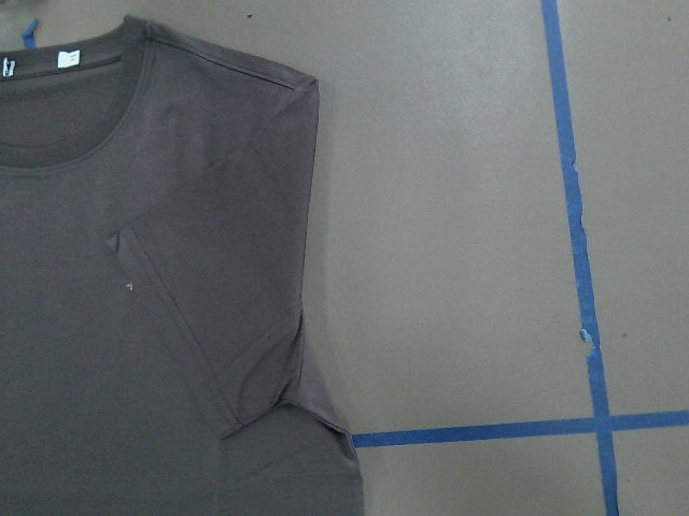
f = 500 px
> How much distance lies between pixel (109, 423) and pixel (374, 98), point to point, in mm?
314 mm
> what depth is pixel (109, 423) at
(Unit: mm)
377 mm
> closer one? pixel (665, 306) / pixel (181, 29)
pixel (665, 306)
